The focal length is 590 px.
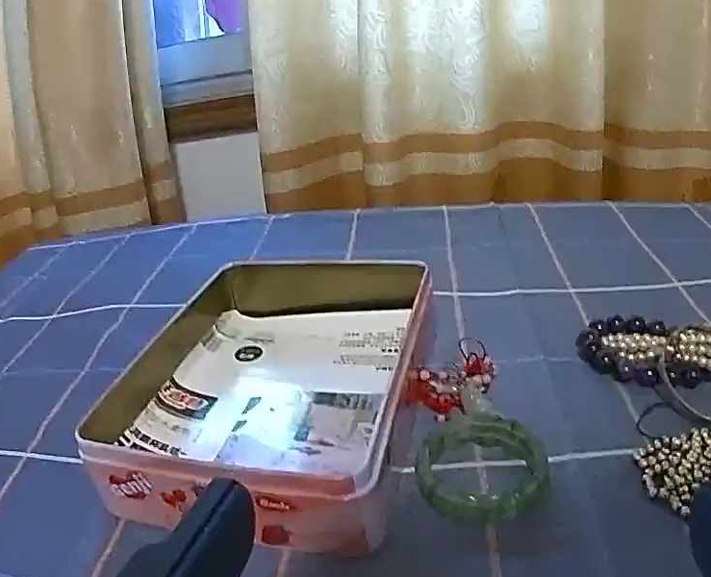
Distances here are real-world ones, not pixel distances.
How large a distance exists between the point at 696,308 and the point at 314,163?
681mm

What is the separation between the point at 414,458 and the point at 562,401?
3.61 inches

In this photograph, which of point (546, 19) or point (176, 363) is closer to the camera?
point (176, 363)

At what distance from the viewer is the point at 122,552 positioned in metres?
0.245

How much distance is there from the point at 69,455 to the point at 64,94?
2.336 ft

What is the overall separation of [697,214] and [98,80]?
2.781 feet

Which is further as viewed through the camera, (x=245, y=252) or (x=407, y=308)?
(x=245, y=252)

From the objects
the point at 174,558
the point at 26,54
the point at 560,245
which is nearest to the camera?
the point at 174,558

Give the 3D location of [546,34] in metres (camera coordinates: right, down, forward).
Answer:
(0.291, -0.415, 0.854)

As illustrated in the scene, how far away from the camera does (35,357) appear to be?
0.424 m

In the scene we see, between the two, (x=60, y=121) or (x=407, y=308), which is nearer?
(x=407, y=308)

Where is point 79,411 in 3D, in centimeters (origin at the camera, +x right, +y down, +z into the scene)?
(-18.3, 7.5, 35.1)

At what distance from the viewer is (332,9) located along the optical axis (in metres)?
0.857

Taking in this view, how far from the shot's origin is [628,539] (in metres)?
0.215

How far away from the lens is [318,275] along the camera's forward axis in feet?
1.335

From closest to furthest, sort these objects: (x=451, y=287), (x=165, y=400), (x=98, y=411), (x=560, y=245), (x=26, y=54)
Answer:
(x=98, y=411) → (x=165, y=400) → (x=451, y=287) → (x=560, y=245) → (x=26, y=54)

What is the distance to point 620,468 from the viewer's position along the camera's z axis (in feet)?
0.838

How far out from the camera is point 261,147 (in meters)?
0.911

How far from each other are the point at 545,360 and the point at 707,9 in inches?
30.59

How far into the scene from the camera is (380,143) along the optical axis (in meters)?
0.864

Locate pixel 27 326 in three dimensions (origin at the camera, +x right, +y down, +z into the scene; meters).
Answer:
(-0.300, 0.029, 0.476)

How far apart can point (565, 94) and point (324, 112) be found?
387mm

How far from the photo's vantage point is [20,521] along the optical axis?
262 millimetres
